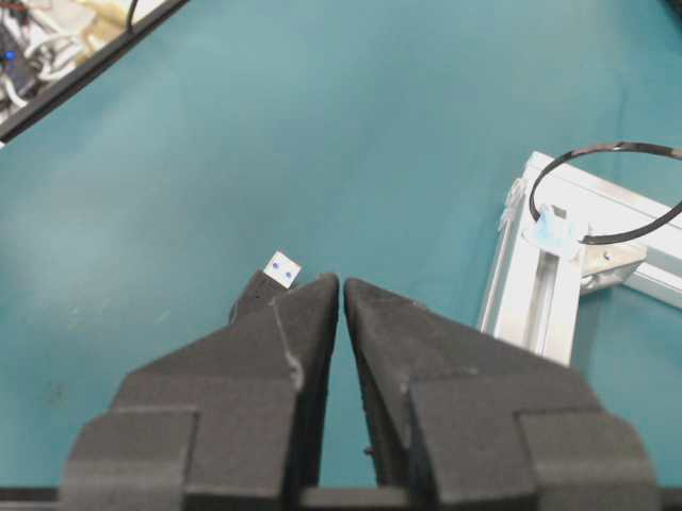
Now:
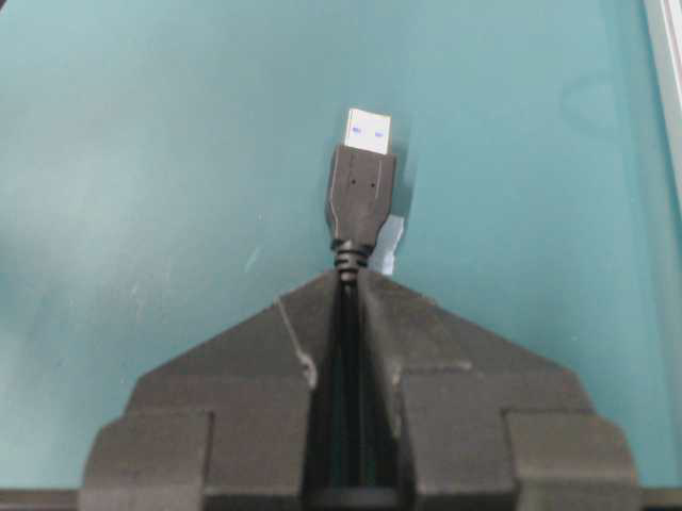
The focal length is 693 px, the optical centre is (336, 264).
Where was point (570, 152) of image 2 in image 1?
hidden
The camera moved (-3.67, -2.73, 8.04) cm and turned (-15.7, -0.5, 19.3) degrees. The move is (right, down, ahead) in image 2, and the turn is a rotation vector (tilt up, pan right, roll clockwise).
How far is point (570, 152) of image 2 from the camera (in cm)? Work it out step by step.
Match in image 1: hidden, so can't triangulate
Estimated depth: about 18.5 cm
